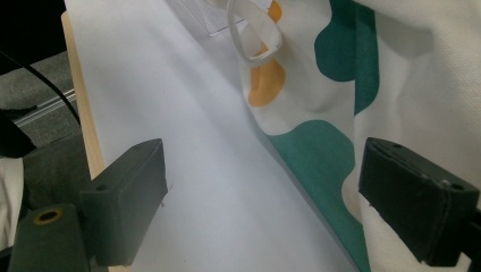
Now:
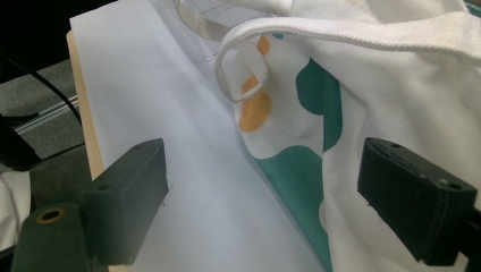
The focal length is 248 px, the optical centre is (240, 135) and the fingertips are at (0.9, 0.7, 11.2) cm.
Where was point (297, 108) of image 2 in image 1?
[316, 76]
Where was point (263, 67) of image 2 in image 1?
[276, 34]
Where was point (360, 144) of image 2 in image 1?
[403, 101]
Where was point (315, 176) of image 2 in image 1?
[335, 152]
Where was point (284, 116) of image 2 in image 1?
[299, 87]
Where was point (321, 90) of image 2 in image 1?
[346, 50]
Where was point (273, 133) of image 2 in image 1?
[288, 107]
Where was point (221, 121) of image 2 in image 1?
[228, 98]
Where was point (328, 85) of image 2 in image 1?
[362, 33]
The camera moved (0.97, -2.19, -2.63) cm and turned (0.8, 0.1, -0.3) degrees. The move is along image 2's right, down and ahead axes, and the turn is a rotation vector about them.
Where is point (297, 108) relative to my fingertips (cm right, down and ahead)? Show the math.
In image 1: (316, 76)
Lens distortion: small
Corrected for the turn = (316, 76) rotated by (-0.8, -0.1, 0.3) degrees = (316, 80)
Parallax in y = 80 - 108 = -28 px
Pixels from centre = 80 - 135 = -55 px
Depth = (focal length × move down - pixels from centre × move ahead) / parallax = (248 × (-2.19) - (-55) × (-2.63)) / (-28) = (-543.12 - 144.65) / (-28) = -687.77 / (-28) = 24.6 cm
Right of the camera = (x - centre x) × depth / focal length = (297 - 240) × 24.6 / 248 = 5.7 cm
Down from the camera = (y - centre y) × depth / focal length = (108 - 135) × 24.6 / 248 = -2.7 cm
From the fingertips = (right, down, depth) - fingertips = (5.7, -2.7, 24.6) - (0.9, 0.7, 11.2) = (4.8, -3.4, 13.4) cm
Between the fingers? no
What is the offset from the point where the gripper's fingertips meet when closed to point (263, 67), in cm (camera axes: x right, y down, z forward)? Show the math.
In image 1: (276, 34)
Lens distortion: small
Corrected for the turn = (276, 34) rotated by (-0.8, -0.1, 0.3) degrees = (276, 38)
Parallax in y = 38 - 67 = -29 px
Pixels from centre = 38 - 135 = -97 px
Depth = (focal length × move down - pixels from centre × move ahead) / parallax = (248 × (-2.19) - (-97) × (-2.63)) / (-29) = (-543.12 - 255.11) / (-29) = -798.23 / (-29) = 27.5 cm
Right of the camera = (x - centre x) × depth / focal length = (263 - 240) × 27.5 / 248 = 2.6 cm
Down from the camera = (y - centre y) × depth / focal length = (67 - 135) × 27.5 / 248 = -7.5 cm
From the fingertips = (right, down, depth) - fingertips = (2.6, -7.5, 27.5) - (0.9, 0.7, 11.2) = (1.7, -8.2, 16.3) cm
Between the fingers? no
